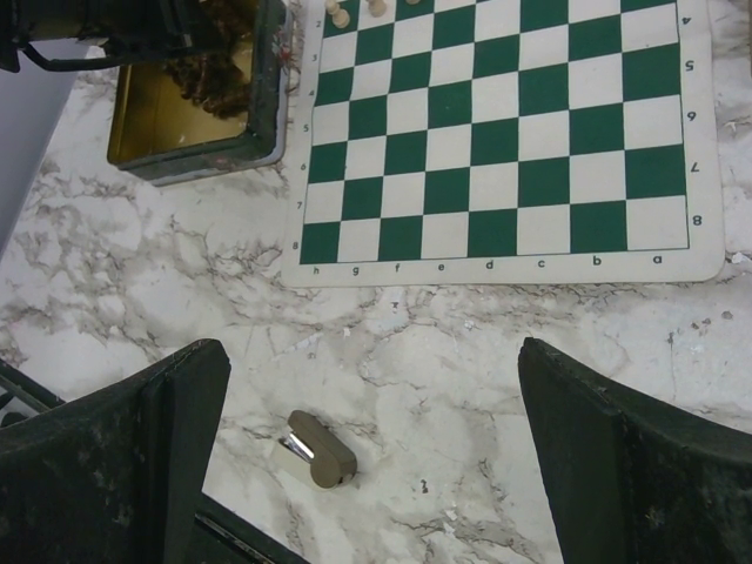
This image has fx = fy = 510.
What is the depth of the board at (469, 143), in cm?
40.7
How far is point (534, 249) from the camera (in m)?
0.370
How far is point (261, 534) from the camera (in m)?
0.412
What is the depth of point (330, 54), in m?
0.477
